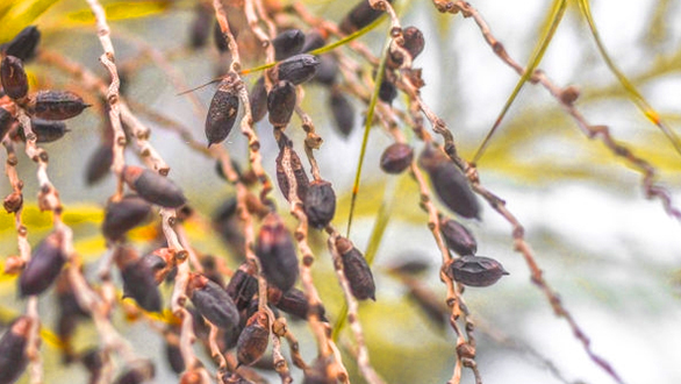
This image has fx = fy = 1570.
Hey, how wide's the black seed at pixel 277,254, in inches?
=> about 0.3 in
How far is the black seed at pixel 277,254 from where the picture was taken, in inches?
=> about 12.2 in
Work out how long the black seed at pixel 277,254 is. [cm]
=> about 1.5 cm
